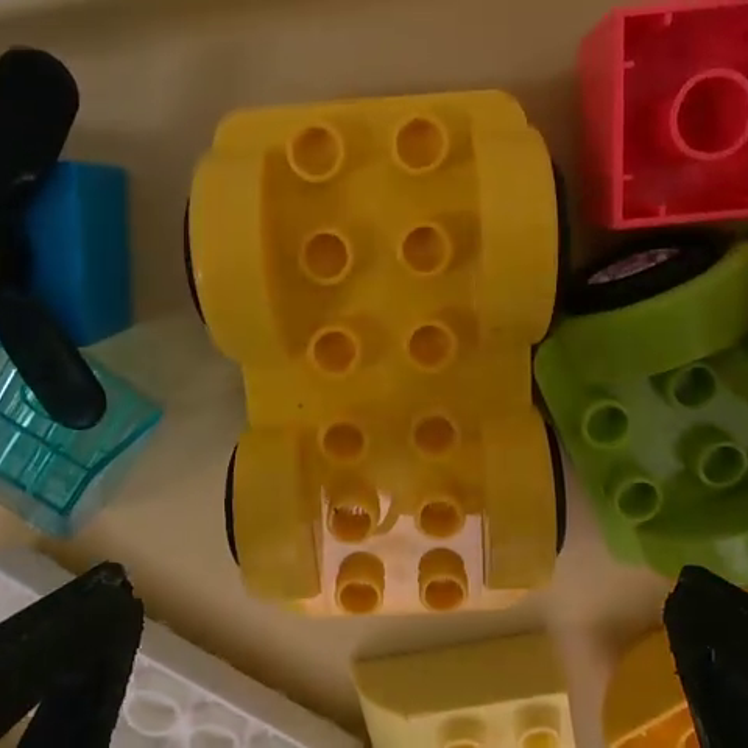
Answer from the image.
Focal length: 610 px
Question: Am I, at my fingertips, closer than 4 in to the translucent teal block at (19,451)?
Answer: yes

